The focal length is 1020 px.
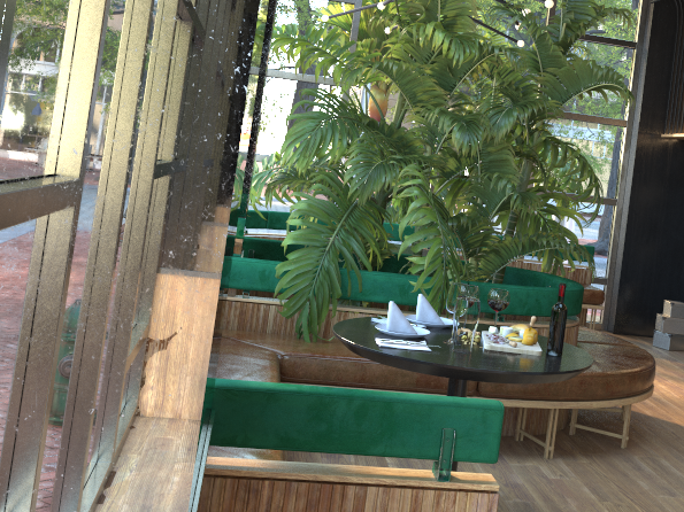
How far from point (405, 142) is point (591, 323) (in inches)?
169

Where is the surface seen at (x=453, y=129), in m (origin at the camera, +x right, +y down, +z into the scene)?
(0.61, -0.69, 5.58)

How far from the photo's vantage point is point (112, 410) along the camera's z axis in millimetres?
1728

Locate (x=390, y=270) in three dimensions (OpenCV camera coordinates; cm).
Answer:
(32, 9, 689)

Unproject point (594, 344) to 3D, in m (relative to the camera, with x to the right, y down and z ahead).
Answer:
(1.58, 0.57, 6.37)

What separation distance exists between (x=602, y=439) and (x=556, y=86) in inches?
85.4

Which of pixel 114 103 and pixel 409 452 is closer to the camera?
pixel 114 103

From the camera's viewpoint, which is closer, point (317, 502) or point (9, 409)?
point (9, 409)

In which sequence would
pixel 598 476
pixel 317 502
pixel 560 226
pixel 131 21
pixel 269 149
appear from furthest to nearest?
pixel 269 149 → pixel 560 226 → pixel 598 476 → pixel 317 502 → pixel 131 21

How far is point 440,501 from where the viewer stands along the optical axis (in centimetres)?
283

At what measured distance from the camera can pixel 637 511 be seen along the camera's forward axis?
4.76 m

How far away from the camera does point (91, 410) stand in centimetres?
173

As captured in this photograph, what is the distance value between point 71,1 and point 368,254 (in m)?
5.09

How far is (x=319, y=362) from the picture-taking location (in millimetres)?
5201

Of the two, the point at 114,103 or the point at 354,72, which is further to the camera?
the point at 354,72

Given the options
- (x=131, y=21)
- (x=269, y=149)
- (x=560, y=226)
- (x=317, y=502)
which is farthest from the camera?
(x=269, y=149)

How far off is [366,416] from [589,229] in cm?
781

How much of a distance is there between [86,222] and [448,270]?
422cm

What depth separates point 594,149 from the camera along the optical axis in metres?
10.1

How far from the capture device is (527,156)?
6.40 m

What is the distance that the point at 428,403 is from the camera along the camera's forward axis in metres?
2.84

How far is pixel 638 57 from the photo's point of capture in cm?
999

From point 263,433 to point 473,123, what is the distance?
11.8ft
